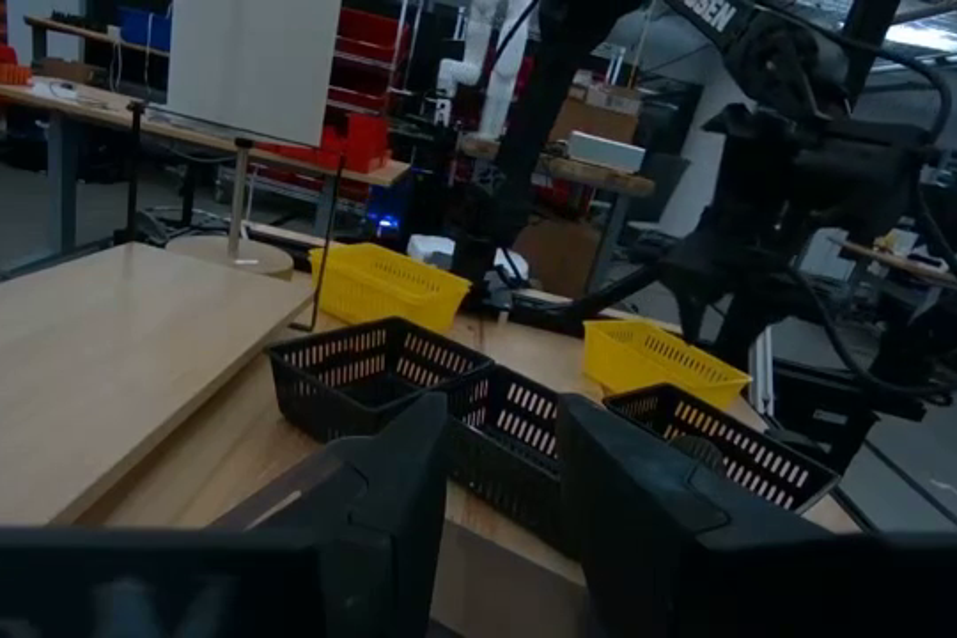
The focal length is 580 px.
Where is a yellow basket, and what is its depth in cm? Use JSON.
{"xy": [380, 284], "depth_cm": 60.6}
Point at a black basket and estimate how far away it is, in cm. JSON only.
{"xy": [353, 373], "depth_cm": 51.1}
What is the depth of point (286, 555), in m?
0.034
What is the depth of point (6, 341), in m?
0.365
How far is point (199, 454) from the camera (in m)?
0.364
